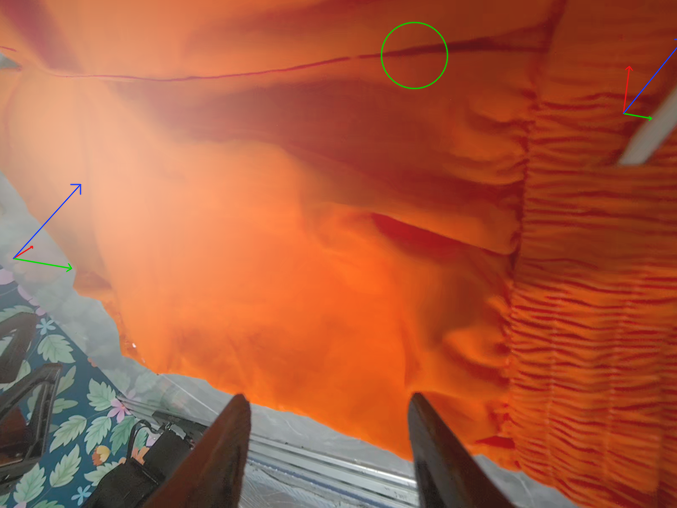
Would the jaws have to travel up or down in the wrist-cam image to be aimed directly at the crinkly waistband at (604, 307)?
up
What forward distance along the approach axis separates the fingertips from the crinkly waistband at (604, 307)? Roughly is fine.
1 cm
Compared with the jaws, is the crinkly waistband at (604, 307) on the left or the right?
right
